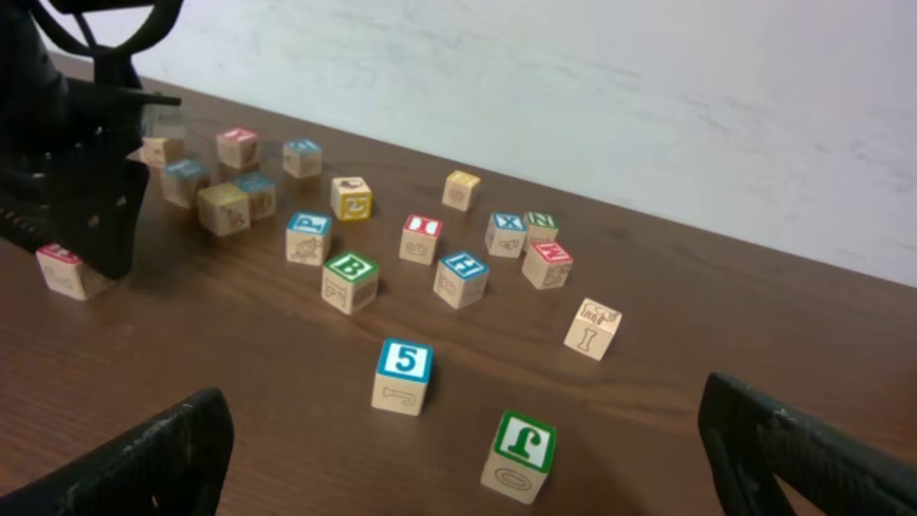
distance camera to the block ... 29.1 cm
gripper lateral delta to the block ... Left 24.9 cm
